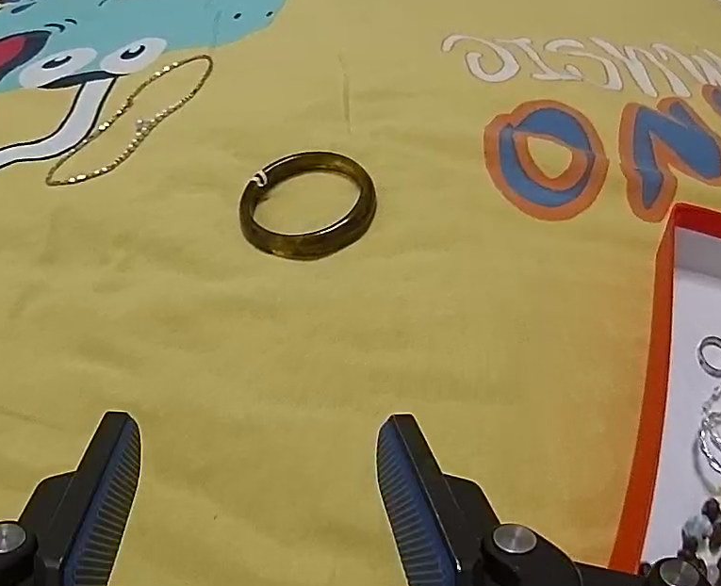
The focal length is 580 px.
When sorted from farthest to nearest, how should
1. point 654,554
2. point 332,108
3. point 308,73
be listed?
point 308,73
point 332,108
point 654,554

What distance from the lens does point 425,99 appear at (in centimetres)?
38.7

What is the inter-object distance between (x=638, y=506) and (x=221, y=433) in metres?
0.17

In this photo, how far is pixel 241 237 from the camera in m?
0.31

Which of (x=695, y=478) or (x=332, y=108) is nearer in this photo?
(x=695, y=478)

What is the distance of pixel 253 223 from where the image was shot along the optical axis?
0.31 metres

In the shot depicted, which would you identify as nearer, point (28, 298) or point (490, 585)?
point (490, 585)

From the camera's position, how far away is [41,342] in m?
0.27

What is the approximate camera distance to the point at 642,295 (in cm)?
26.9

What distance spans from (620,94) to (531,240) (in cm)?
18.5

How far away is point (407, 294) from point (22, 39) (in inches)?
23.69

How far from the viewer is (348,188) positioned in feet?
1.06

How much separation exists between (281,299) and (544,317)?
12.5cm

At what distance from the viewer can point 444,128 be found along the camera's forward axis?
0.36m

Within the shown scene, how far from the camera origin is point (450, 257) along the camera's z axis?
11.33 inches

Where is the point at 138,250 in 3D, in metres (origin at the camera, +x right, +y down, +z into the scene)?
(-0.123, -0.024, 0.306)

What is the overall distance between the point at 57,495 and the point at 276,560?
0.13 metres

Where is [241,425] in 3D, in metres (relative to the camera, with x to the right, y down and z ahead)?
(-0.048, 0.055, 0.232)

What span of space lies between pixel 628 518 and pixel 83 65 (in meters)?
0.55

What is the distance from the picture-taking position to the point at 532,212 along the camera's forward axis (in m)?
0.31

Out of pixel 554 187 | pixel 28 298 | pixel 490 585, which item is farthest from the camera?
pixel 554 187

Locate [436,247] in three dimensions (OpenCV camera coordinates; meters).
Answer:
(0.039, -0.023, 0.293)

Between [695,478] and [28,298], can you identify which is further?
[28,298]
